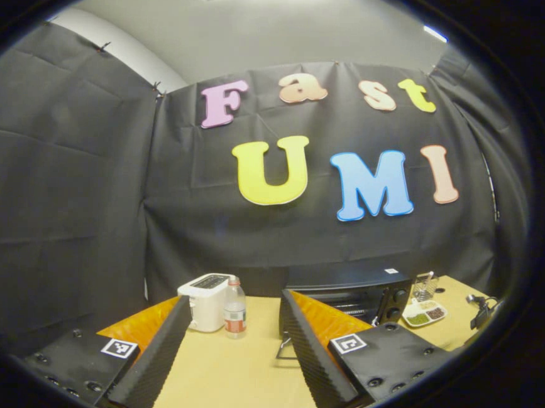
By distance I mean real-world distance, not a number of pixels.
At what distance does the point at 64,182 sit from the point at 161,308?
828 mm

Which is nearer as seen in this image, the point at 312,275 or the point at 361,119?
the point at 312,275

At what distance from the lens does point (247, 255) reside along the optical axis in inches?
33.24

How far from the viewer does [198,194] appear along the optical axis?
0.91m

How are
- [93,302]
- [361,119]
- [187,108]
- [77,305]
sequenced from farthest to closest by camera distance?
[187,108] > [361,119] > [93,302] > [77,305]

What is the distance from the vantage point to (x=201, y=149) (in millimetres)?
979

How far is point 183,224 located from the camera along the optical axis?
888 mm

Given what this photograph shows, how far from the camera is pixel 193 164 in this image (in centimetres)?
96.1

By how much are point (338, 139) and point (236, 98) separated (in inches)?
25.38

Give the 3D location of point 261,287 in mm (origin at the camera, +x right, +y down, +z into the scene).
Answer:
(-35, 423, 826)

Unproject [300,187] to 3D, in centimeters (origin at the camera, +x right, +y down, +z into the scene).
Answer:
(11.8, -7.9, 84.3)

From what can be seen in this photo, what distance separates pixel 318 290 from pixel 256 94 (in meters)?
1.12

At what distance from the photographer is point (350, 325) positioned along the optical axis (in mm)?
90

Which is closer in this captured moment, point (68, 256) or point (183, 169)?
point (68, 256)

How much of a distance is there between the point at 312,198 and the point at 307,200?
0.081 ft

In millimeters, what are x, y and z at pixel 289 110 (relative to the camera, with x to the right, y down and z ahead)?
(111, -543, 943)

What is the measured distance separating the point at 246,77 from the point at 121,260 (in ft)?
4.58

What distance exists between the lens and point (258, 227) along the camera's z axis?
85.8 centimetres

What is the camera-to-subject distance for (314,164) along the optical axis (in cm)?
86.8

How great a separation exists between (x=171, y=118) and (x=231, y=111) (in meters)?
0.41

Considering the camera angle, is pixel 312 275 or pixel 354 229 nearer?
pixel 312 275

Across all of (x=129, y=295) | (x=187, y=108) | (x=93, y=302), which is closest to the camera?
(x=93, y=302)

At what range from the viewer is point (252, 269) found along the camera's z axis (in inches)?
32.98
